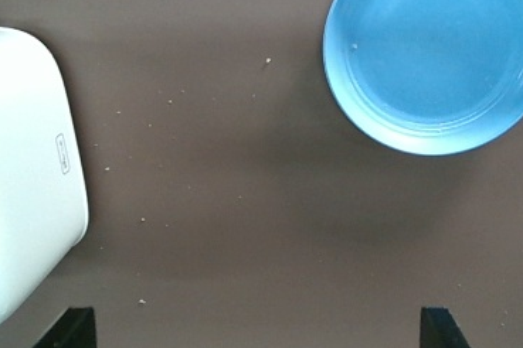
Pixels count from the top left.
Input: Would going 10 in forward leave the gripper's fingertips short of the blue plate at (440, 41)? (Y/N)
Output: Y.
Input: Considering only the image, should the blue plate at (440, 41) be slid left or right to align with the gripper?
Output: Left.
